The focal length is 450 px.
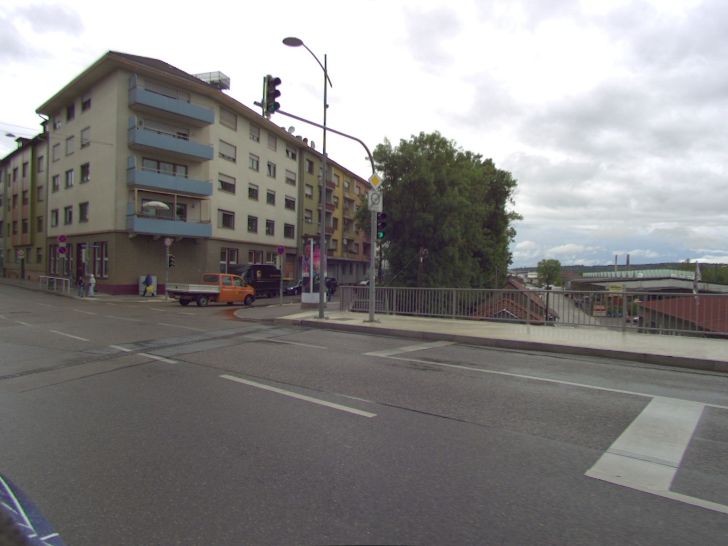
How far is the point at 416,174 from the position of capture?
31438 mm

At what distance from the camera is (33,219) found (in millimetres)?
47172

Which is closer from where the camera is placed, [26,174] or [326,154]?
[326,154]

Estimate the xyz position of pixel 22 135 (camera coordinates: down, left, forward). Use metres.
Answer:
(-14.57, 37.33, 50.31)

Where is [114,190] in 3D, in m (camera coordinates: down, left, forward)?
(-5.71, 17.84, 32.83)

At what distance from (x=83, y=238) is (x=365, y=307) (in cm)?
3611

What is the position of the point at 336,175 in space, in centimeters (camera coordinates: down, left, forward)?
(-1247, 365, 5966)

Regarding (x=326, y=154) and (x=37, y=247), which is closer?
(x=326, y=154)

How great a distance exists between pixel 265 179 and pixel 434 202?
70.1ft

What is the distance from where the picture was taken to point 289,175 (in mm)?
50274

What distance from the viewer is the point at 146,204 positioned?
32.6 m

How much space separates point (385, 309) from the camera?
10533mm

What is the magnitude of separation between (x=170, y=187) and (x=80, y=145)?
9638 millimetres

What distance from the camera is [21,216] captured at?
49728mm

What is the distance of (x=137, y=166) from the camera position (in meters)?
33.5

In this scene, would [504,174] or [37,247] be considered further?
[504,174]

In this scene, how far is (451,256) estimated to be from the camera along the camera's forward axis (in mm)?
36417

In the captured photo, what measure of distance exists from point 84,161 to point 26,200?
18667 mm

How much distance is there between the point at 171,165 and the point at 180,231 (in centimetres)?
512

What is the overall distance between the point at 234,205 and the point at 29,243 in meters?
25.1

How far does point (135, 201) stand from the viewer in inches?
1268

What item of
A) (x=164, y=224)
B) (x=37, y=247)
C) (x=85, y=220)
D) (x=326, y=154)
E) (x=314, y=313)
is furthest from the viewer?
(x=37, y=247)

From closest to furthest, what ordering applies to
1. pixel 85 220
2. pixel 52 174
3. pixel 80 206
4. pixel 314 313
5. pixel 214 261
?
1. pixel 314 313
2. pixel 214 261
3. pixel 85 220
4. pixel 80 206
5. pixel 52 174
